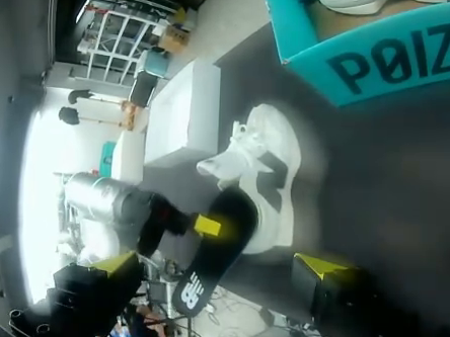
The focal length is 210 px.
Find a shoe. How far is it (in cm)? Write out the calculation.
Location: (261, 157)
Endpoints: (233, 127), (292, 235)
Apparent size = √((292 - 233)² + (235 - 127)²) = 123 px
Real size ≈ 23.0 cm
Distance from the camera = focal length · real size / apparent size = 210 · 23.0 / 123 = 39.3 cm
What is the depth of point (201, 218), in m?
0.341
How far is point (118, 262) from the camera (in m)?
0.097
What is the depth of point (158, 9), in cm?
252.2
